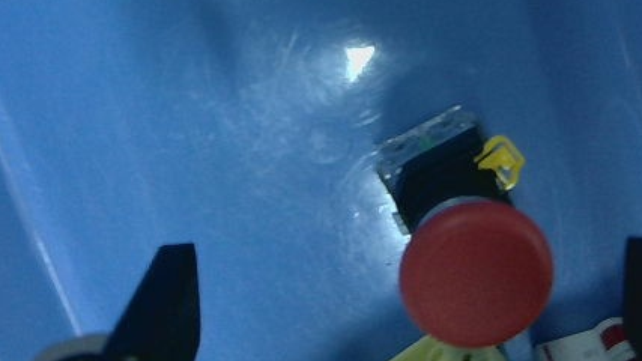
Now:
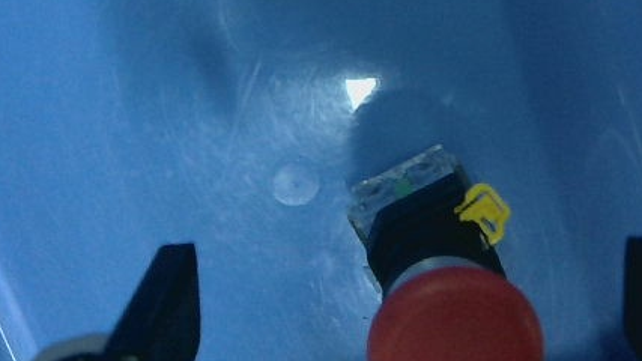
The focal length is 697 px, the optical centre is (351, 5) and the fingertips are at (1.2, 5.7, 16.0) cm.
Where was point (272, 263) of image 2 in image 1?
[305, 216]
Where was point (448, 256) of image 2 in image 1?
[469, 196]
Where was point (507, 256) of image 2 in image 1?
[520, 201]
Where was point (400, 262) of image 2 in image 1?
[426, 203]
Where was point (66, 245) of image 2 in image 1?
[117, 203]
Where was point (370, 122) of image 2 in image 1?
[394, 86]
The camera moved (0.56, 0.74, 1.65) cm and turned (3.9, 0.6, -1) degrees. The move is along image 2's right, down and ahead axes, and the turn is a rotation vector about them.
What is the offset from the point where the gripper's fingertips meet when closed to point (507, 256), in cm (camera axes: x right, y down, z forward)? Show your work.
Same point in image 1: (520, 201)
Lens distortion: small
Without the rotation = (520, 201) rotated by (-3.9, -0.6, 1) degrees = (512, 256)
Disparity in x = 512 − 507 = 5 px, too small to triangulate
Depth by eye ≈ 22.2 cm
Right of the camera = (x − centre x) × depth ÷ focal length = (507 − 351) × 22.2 ÷ 697 = 5.0 cm
Down from the camera = (y − centre y) × depth ÷ focal length = (256 − 5) × 22.2 ÷ 697 = 8.0 cm
Offset = (right, down, depth) − fingertips = (5.0, 8.0, 22.2) − (1.2, 5.7, 16.0) = (3.8, 2.3, 6.2) cm
Is that point where the fingertips would close? no
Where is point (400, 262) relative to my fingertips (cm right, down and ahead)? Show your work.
Same point in image 1: (426, 203)
Lens distortion: small
Without the rotation = (426, 203) rotated by (-3.9, -0.6, 1) degrees = (416, 256)
Disparity in x = 416 − 400 = 16 px
Pixels from centre = 416 − 351 = 65 px
Depth = (focal length × move right − pixels from centre × move ahead) ÷ disparity = (697 × 0.56 − 65 × 1.65) ÷ 16 = (390.32 − 107.25) ÷ 16 = 283.07 ÷ 16 = 17.7 cm
Right of the camera = (x − centre x) × depth ÷ focal length = (400 − 351) × 17.7 ÷ 697 = 1.2 cm
Down from the camera = (y − centre y) × depth ÷ focal length = (262 − 5) × 17.7 ÷ 697 = 6.5 cm
Offset = (right, down, depth) − fingertips = (1.2, 6.5, 17.7) − (1.2, 5.7, 16.0) = (0.0, 0.8, 1.7) cm
Is that point where the fingertips would close? no
